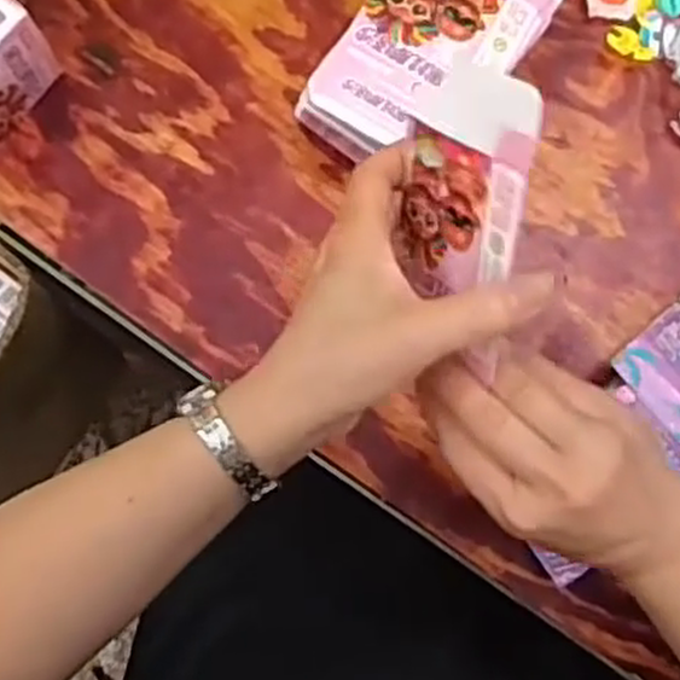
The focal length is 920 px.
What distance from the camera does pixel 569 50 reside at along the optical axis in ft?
1.82

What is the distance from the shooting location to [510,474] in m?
0.40

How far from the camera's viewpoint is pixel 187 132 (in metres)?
0.55

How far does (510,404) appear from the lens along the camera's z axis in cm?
39.0

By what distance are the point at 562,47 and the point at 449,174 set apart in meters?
0.21

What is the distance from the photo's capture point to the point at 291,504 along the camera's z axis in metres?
0.59

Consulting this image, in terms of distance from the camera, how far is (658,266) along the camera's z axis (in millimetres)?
528

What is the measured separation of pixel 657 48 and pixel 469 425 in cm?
29.9

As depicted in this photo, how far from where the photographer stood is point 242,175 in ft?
1.77

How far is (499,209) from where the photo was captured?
372mm

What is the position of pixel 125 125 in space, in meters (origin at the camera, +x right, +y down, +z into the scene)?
(-0.124, -0.124, 0.548)

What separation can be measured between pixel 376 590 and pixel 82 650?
216 millimetres

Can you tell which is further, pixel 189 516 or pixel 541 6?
pixel 541 6

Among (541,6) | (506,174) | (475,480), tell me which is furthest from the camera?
(541,6)

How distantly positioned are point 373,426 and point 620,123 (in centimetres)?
23.3

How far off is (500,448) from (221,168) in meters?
0.25

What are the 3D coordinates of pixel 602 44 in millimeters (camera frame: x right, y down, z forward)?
(157, -177, 554)

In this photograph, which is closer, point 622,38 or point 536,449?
point 536,449

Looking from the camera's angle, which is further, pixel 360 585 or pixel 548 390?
pixel 360 585

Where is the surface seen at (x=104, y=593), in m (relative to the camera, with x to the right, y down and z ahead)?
(-0.098, 0.106, 0.388)

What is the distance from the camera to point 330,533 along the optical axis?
57.7 centimetres

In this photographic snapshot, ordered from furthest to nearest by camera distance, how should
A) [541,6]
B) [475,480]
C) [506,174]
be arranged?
1. [541,6]
2. [475,480]
3. [506,174]

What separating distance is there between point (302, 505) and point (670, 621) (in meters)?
0.25
